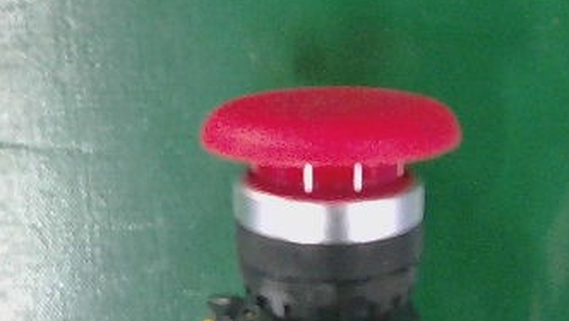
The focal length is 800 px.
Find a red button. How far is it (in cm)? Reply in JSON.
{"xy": [319, 143], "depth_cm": 11.4}
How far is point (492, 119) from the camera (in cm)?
14.8
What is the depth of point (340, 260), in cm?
11.8
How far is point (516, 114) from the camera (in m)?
0.147
